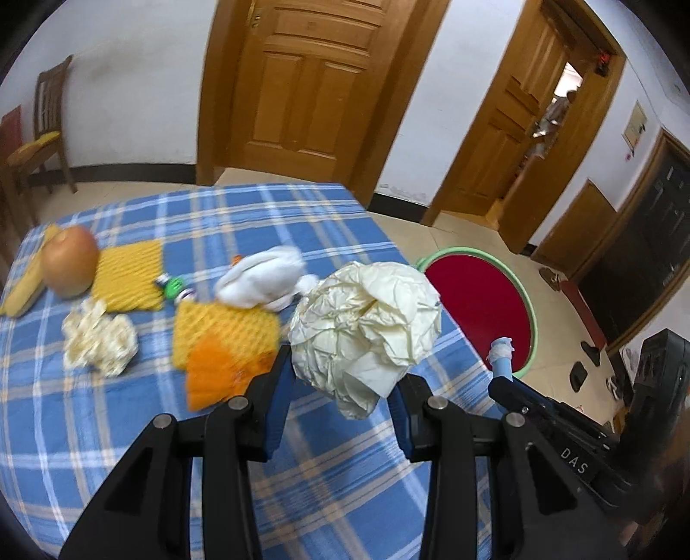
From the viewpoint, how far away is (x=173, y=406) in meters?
0.153

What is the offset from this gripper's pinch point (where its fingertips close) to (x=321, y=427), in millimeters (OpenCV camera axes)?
(-15, 72, 48)

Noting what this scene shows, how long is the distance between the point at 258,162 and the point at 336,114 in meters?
0.542

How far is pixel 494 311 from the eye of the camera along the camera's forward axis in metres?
0.457

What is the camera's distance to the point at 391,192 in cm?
139.8

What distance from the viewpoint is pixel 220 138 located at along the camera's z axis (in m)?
1.167

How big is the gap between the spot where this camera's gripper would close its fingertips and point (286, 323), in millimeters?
101

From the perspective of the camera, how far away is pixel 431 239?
1478mm

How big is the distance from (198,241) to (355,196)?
1.245m

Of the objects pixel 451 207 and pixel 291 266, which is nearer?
pixel 291 266

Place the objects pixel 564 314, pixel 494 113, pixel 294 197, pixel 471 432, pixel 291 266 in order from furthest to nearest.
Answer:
pixel 564 314 > pixel 494 113 > pixel 294 197 > pixel 291 266 > pixel 471 432

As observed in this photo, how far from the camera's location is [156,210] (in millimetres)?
275

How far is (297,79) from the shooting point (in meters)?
1.061

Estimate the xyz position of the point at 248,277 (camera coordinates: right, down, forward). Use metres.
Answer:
(-0.062, -0.005, 0.170)

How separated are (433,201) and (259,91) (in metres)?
1.169

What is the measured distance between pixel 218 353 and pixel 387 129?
4.184 ft

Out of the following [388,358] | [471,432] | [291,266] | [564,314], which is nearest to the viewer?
[471,432]

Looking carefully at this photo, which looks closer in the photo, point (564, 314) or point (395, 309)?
point (395, 309)

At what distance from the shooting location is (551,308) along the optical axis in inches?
56.69

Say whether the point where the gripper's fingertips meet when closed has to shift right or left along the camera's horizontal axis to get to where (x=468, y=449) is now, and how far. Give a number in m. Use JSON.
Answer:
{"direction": "right", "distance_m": 0.034}

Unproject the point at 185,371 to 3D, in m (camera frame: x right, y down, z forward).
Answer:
(-0.122, 0.068, 0.174)

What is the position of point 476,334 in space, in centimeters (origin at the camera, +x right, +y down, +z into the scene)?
(28.7, 10.4, 50.6)

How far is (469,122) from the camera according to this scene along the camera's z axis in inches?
41.74

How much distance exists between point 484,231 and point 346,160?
1.198 metres

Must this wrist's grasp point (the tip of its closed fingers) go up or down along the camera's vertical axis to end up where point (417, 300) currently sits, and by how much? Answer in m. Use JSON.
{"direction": "up", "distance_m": 0.030}

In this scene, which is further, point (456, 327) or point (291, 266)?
point (456, 327)

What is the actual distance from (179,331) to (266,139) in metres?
1.480
